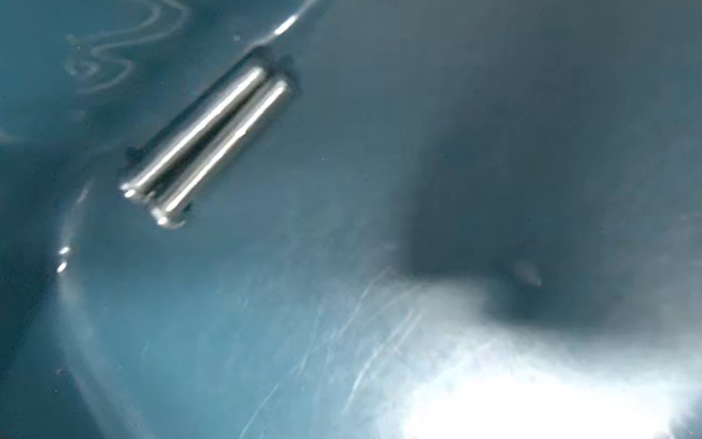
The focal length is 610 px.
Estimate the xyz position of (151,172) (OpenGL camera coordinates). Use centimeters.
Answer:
(-4.5, 1.0, -13.8)

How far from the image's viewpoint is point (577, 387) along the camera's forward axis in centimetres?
12.4

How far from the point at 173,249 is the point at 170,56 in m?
0.047

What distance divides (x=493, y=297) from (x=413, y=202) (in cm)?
2.4

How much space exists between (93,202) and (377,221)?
71 mm

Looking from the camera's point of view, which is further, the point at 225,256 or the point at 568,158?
the point at 225,256

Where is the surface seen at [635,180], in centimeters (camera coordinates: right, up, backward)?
(5.2, 0.7, -10.9)

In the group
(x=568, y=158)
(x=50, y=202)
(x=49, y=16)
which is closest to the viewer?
(x=49, y=16)

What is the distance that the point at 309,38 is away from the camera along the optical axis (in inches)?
4.79

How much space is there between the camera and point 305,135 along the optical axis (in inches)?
5.06

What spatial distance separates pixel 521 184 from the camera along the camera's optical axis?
4.59 inches

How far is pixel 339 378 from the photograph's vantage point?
0.143m

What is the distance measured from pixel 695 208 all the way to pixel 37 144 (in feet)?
0.401

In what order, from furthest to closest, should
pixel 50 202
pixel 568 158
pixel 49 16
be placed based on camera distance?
pixel 50 202 > pixel 568 158 > pixel 49 16

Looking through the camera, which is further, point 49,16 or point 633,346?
point 633,346

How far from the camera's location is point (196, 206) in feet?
0.466

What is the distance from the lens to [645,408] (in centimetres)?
12.1

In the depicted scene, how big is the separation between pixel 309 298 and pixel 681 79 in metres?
0.086

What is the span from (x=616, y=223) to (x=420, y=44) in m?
0.049

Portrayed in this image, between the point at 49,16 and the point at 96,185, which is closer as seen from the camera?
the point at 49,16

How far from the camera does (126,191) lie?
0.470 feet

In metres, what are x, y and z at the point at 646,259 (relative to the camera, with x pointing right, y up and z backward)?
(0.055, -0.007, -0.112)

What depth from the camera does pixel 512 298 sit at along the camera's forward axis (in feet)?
0.406
